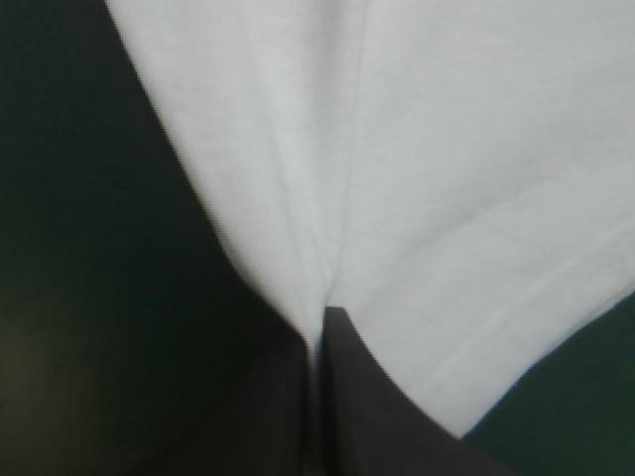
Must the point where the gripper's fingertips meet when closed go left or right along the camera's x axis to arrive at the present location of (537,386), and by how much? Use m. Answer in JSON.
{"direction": "right", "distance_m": 0.081}

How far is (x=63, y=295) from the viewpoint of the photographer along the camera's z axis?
16.4 centimetres

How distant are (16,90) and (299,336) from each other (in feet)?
0.440

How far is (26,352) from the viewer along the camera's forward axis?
16.1 centimetres

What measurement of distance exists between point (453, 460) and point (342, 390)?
0.077 feet

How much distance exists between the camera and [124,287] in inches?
6.56

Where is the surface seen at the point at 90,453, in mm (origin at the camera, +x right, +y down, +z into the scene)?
(-73, 78, 162)

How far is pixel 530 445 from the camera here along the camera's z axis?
0.182 meters

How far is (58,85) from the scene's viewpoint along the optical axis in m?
0.168

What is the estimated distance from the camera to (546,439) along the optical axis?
0.602 feet

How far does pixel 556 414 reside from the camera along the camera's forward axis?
0.605ft

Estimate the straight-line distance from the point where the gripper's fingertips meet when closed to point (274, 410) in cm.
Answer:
4.6

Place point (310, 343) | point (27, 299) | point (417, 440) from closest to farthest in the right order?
point (417, 440), point (310, 343), point (27, 299)

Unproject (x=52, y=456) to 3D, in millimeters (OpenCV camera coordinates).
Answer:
(-84, 79, 160)

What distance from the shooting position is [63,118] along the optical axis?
0.549 ft

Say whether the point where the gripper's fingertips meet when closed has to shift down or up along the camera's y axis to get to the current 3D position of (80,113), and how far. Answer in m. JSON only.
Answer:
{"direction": "up", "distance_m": 0.066}

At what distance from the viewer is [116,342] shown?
0.541ft

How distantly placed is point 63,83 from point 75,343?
8.7cm

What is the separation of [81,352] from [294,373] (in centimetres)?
10.8

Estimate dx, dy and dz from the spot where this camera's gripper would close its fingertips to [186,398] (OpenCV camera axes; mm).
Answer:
(-45, 31, 47)

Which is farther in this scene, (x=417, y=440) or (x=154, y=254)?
(x=154, y=254)

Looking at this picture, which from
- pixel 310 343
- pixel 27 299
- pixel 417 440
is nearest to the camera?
pixel 417 440

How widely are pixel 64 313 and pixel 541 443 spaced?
0.175 meters

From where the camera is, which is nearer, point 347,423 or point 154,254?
point 347,423

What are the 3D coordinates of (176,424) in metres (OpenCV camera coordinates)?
(-0.046, 0.071, 0.166)

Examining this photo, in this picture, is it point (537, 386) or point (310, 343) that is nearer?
point (310, 343)

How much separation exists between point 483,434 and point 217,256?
0.379 feet
